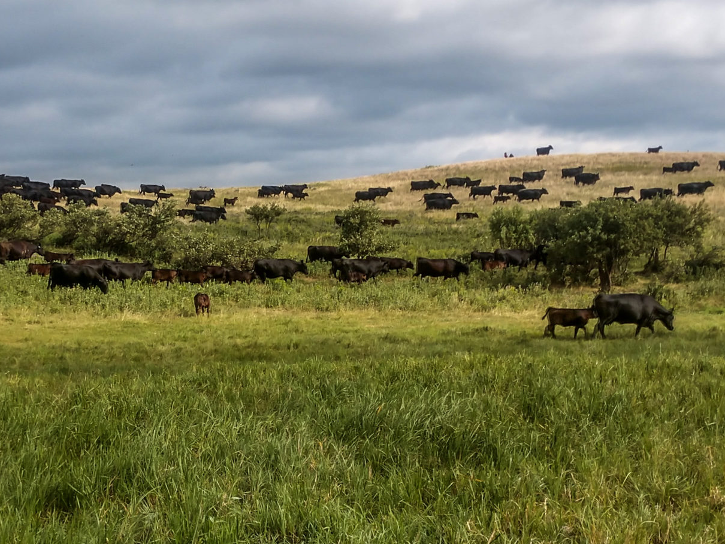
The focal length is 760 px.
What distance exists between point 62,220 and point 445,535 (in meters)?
52.0

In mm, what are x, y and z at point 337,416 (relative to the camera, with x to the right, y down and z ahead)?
(-324, 1734, 9021)

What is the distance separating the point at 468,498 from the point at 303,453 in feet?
5.72

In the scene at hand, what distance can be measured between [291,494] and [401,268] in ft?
124

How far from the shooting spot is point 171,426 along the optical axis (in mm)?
8015

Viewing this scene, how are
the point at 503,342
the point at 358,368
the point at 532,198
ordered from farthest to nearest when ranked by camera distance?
the point at 532,198, the point at 503,342, the point at 358,368

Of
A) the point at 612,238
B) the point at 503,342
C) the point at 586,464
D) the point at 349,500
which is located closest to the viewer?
the point at 349,500

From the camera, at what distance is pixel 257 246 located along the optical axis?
46679 mm

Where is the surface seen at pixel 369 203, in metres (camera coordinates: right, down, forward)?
(0.45, -6.89, 78.66)

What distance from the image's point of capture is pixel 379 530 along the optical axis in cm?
590

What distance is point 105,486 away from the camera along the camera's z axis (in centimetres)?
641

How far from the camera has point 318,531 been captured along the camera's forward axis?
5.79 m

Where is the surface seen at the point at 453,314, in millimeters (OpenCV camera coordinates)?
(3516, 1757, 31321)

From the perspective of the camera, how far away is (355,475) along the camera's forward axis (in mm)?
7153

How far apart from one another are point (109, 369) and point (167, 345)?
5102 millimetres

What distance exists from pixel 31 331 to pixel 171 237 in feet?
70.1

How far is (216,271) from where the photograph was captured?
40171 millimetres

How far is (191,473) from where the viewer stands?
673cm

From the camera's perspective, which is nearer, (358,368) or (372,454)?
(372,454)

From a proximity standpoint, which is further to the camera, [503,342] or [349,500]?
[503,342]

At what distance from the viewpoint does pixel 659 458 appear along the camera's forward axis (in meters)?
8.48

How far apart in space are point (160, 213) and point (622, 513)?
44.5 metres

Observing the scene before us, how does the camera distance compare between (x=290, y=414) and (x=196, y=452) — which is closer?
(x=196, y=452)
